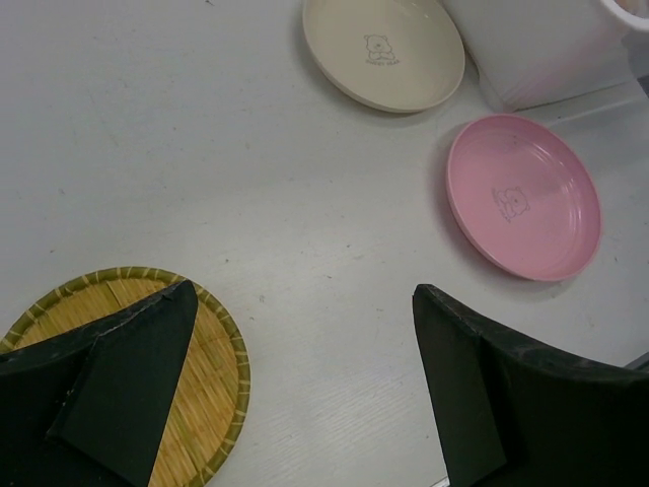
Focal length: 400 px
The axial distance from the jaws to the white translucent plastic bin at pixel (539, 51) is 0.33 m.
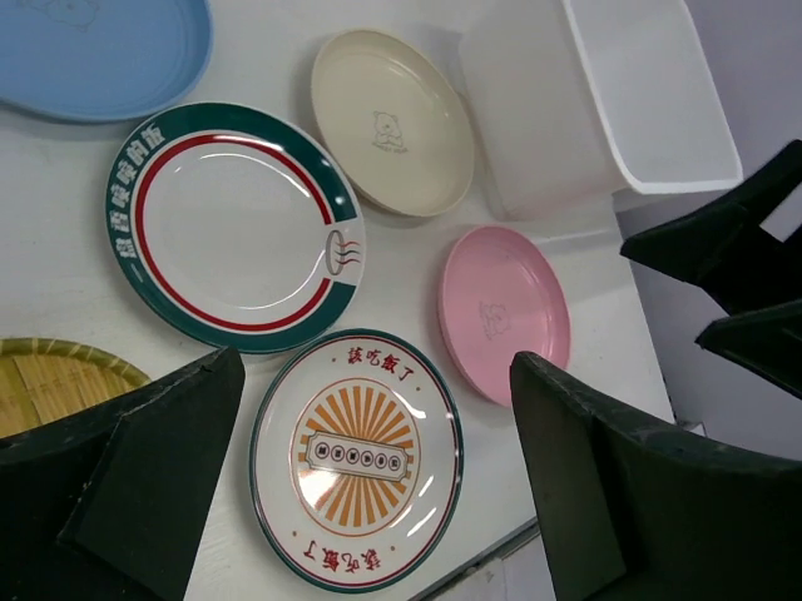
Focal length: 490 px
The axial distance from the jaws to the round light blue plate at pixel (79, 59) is 0.26 m.
